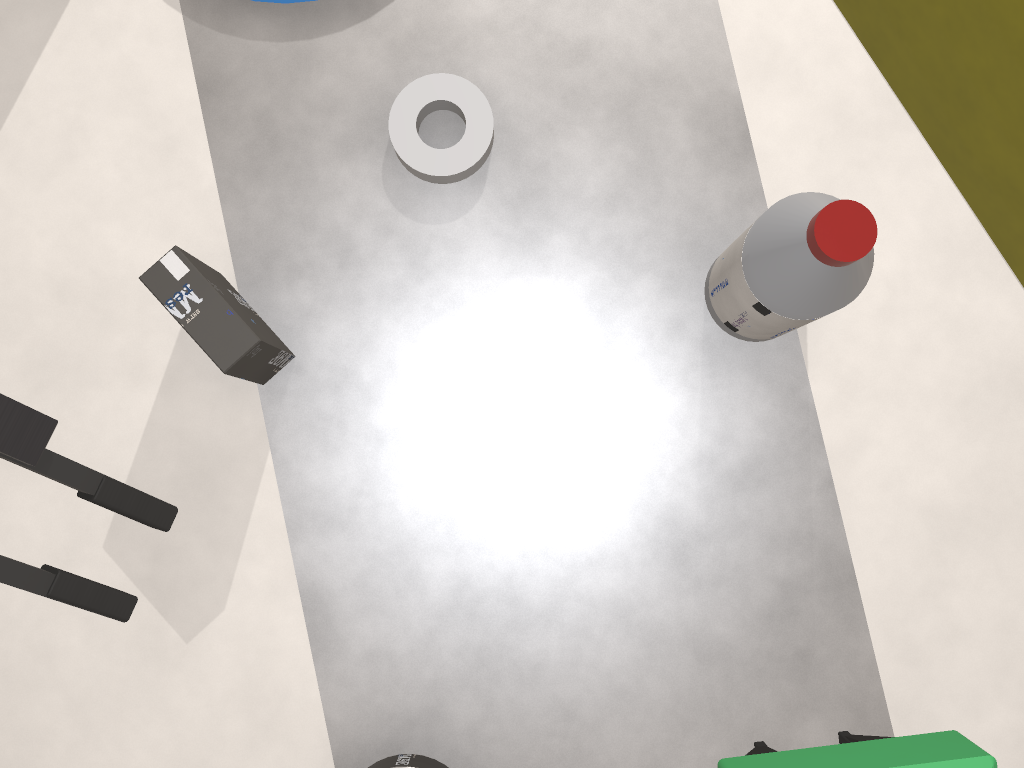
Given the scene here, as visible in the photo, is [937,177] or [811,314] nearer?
[811,314]

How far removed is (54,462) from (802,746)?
1.573 feet

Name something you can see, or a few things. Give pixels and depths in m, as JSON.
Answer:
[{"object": "bottle", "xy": [792, 266], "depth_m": 0.520}]

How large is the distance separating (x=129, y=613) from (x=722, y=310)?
0.381 meters

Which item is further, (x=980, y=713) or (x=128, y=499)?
(x=980, y=713)

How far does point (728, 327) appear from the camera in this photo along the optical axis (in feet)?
2.140

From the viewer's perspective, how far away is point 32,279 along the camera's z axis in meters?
0.670

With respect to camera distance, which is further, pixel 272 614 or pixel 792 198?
pixel 272 614

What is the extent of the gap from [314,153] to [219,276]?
0.104 metres

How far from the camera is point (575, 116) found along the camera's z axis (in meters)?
0.678

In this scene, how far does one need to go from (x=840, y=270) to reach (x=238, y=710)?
448 mm

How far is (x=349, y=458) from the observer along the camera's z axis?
2.172 ft

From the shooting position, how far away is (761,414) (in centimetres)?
66.4

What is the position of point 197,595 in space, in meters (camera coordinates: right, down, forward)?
(-0.200, 0.134, 0.656)

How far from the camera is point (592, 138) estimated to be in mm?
677

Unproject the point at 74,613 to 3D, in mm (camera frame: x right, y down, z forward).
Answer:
(-278, 146, 655)

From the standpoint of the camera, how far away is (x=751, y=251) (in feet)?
1.780

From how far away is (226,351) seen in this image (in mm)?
573
